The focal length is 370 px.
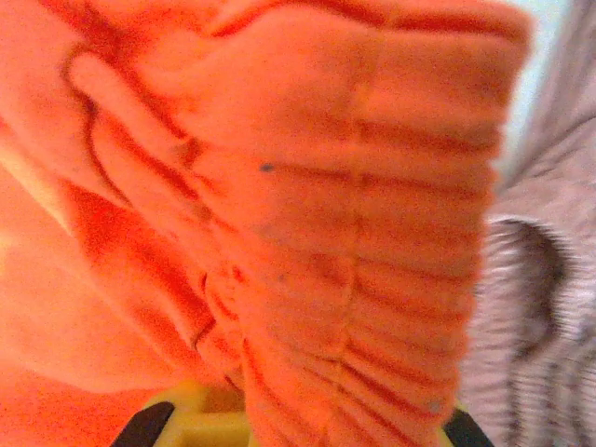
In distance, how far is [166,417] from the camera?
0.06 meters

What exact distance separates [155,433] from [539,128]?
0.585 ft

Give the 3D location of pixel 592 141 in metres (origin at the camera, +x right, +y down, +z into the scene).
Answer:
(0.128, -0.036, 0.155)

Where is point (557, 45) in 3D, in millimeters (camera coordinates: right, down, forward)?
(108, -74, 149)

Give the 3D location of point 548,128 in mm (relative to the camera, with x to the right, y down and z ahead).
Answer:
(110, -42, 156)

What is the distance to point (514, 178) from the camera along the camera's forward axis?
16.1 centimetres

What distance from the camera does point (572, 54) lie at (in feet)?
0.49

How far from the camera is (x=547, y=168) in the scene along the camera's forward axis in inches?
6.19

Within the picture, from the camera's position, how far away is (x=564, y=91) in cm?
15.3

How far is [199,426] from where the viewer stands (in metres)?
0.06

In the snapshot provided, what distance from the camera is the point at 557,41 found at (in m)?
0.15

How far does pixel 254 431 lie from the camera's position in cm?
5.7

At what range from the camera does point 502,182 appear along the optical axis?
0.16 meters
